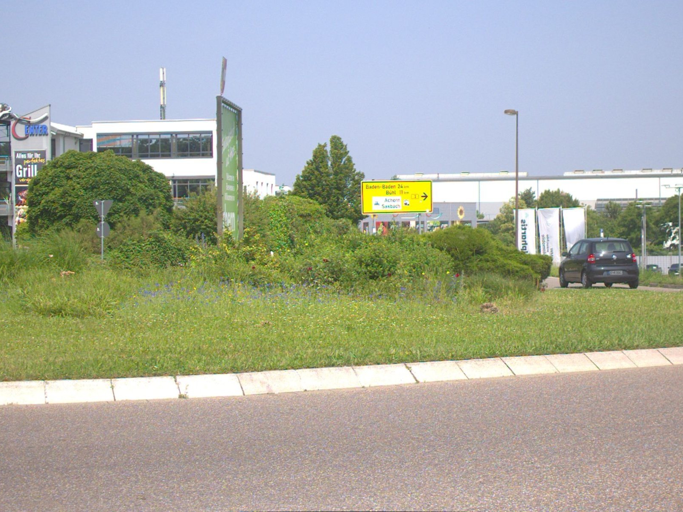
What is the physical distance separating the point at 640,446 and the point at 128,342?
6.01m

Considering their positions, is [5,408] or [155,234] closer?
[5,408]

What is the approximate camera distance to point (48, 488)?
26.2 feet

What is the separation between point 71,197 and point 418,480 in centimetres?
5275

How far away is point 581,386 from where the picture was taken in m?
12.2

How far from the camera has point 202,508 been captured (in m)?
7.43

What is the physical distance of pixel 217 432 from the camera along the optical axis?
9724mm

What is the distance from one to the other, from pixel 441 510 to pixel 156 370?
4.80 metres

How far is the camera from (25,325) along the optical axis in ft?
49.5

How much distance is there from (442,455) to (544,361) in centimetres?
437

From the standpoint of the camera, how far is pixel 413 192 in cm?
4867

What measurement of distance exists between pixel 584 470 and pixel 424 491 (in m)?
1.15

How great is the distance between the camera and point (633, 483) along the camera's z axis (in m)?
8.17

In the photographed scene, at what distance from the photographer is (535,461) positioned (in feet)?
28.5

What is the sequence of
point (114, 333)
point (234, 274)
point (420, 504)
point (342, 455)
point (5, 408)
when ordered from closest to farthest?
point (420, 504), point (342, 455), point (5, 408), point (114, 333), point (234, 274)

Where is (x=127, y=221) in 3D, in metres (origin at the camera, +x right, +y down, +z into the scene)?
(-8.66, -1.40, 59.38)

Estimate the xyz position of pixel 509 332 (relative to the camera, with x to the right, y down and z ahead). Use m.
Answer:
(1.76, 0.79, 15.28)

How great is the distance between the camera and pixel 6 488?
7.97 m

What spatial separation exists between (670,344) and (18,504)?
838 centimetres

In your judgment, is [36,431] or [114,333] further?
[114,333]

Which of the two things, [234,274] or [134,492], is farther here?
[234,274]

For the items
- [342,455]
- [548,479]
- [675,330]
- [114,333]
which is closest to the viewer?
[548,479]

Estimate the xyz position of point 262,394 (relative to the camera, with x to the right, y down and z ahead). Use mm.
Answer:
(-631, 1100, 11658)
